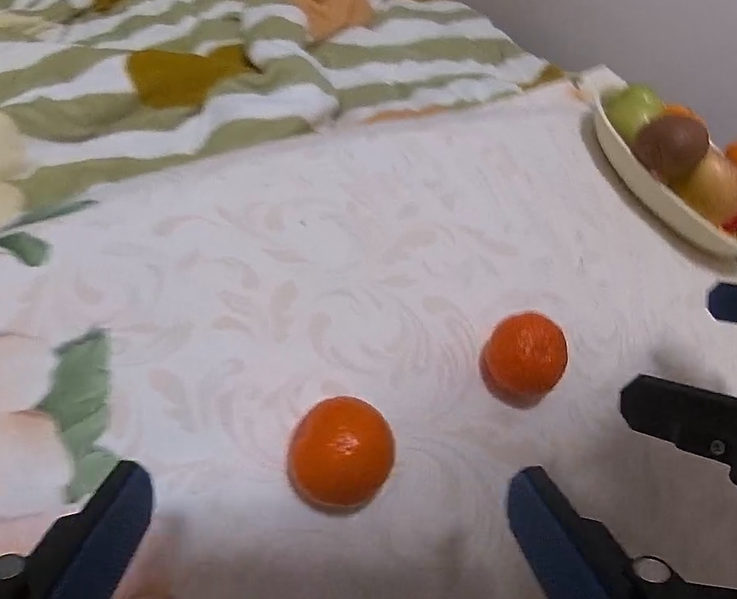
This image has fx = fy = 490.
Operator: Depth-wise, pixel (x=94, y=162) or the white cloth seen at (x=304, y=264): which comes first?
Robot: white cloth seen at (x=304, y=264)
